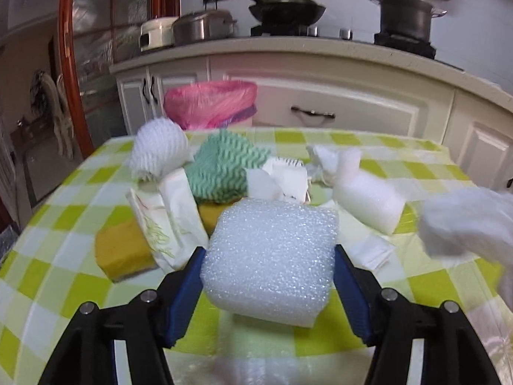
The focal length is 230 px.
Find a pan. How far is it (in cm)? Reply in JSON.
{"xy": [288, 10], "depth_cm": 61.3}
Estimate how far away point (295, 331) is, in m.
0.149
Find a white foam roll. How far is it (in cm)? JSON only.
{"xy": [366, 194], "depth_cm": 23.3}
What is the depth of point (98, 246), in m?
0.170
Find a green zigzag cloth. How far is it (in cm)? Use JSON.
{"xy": [225, 167], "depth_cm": 20.2}
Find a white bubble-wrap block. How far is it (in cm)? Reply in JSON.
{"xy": [270, 257], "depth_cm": 11.0}
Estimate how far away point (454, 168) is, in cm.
35.9
